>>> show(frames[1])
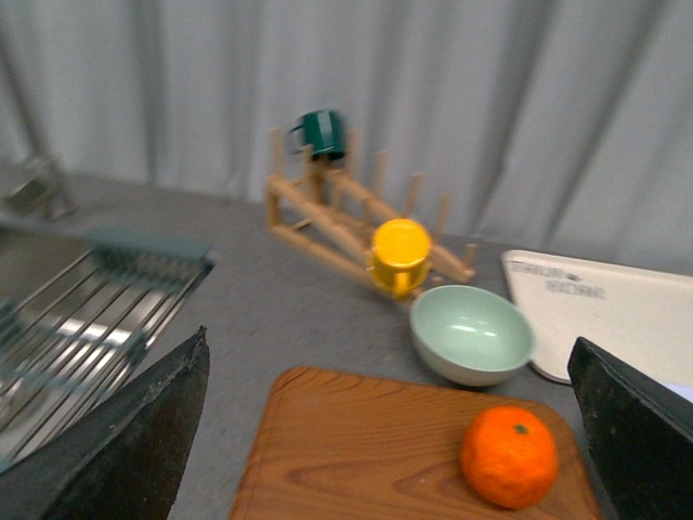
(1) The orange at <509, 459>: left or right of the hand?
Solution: right
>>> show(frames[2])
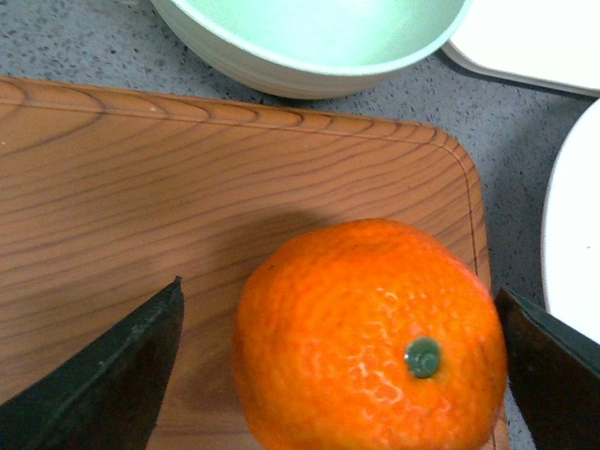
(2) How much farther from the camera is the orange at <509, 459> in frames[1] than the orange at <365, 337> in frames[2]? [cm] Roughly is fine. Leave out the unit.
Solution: 26
